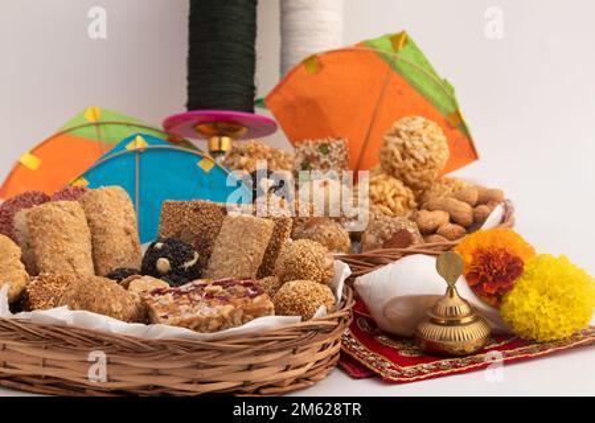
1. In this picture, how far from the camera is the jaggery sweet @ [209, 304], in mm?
699 millimeters
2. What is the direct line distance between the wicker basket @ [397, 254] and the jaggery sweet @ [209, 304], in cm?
19.7 centimeters
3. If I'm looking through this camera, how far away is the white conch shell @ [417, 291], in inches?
30.4 inches
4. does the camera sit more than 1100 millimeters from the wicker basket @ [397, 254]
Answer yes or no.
no
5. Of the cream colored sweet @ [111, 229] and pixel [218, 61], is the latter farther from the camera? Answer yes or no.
yes
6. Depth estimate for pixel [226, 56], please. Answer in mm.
1188 millimeters
